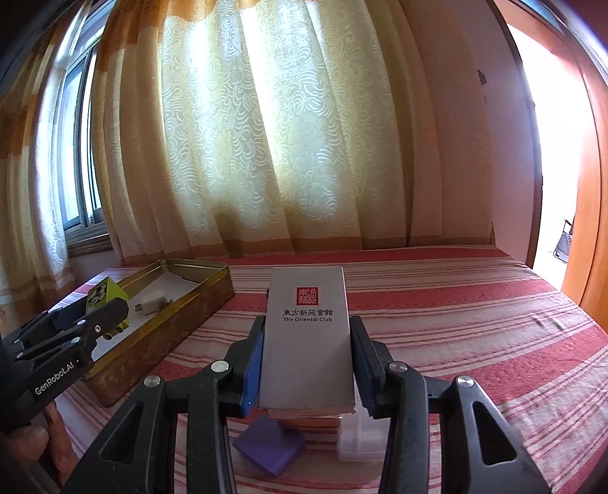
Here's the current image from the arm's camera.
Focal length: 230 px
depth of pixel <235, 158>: 439 mm
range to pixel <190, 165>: 437 mm
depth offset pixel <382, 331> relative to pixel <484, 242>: -216 mm
